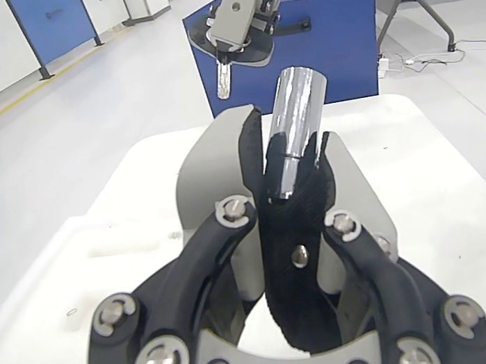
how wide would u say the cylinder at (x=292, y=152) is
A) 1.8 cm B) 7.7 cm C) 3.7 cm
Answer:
A
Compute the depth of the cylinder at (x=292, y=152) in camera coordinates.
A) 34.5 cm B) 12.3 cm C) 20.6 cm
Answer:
B
